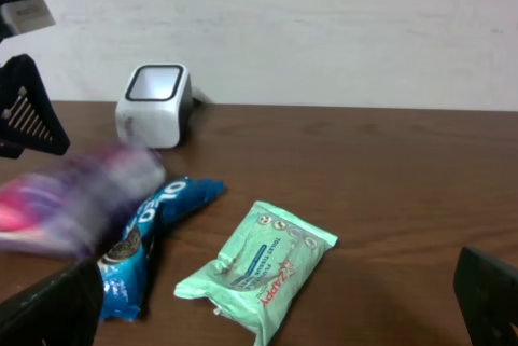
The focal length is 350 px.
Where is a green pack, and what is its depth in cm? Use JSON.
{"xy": [251, 280], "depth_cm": 25.7}
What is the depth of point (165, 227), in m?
0.343
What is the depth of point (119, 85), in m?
0.629
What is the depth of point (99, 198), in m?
0.307
